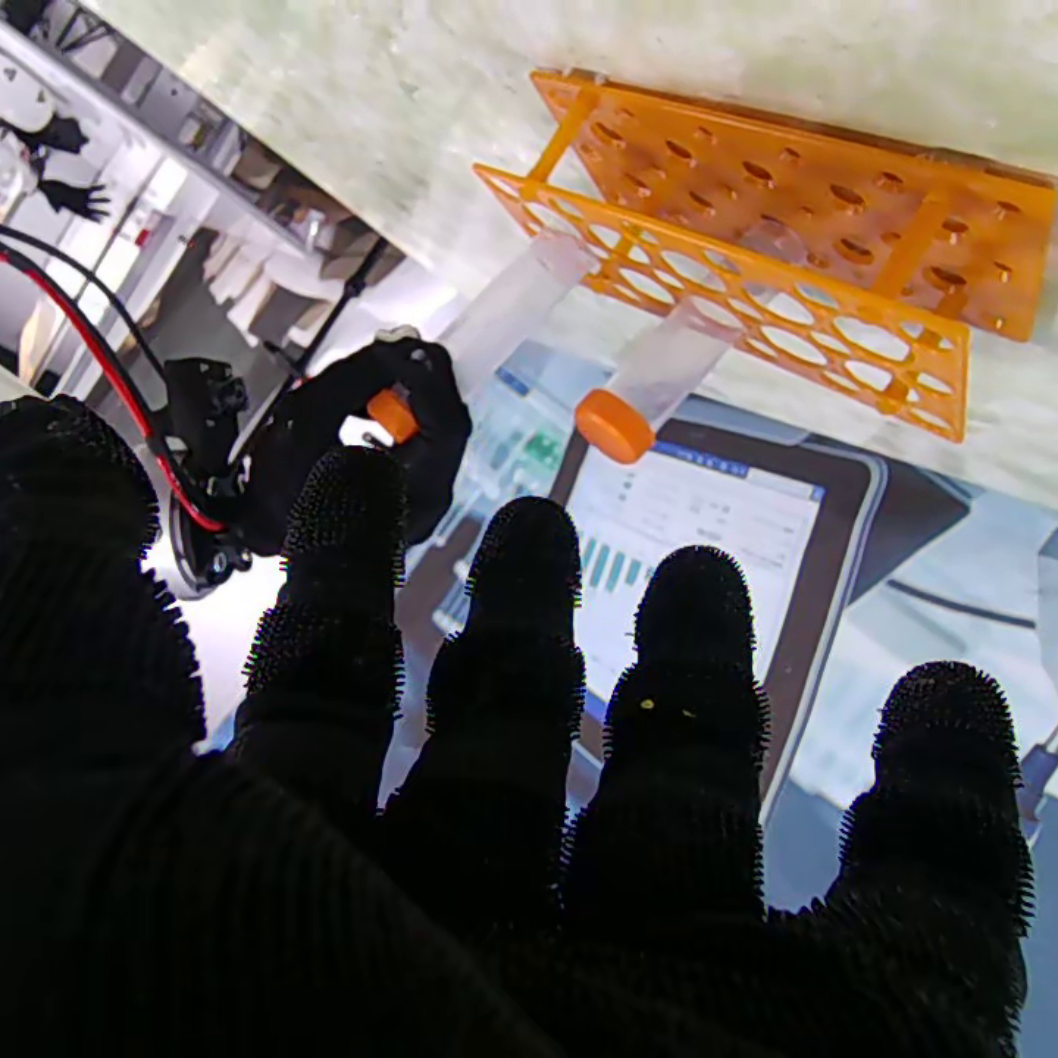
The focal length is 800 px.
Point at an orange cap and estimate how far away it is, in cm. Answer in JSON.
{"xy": [612, 423], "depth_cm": 31.8}
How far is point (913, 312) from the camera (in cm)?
23.9
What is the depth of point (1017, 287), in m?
0.280
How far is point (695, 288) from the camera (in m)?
0.327
